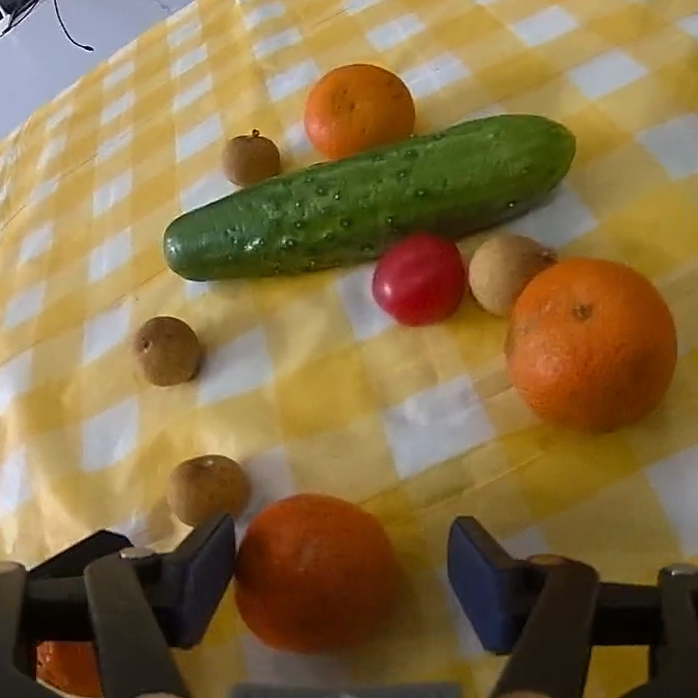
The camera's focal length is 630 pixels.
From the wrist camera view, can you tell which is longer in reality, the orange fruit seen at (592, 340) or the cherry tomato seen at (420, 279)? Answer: The orange fruit.
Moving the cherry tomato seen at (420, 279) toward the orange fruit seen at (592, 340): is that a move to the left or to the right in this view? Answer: Right.
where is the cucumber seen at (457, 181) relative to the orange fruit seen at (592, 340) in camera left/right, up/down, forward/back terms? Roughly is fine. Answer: Left 0.02m / up 0.05m / forward 0.05m.
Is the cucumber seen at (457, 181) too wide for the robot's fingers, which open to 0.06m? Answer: Nope.
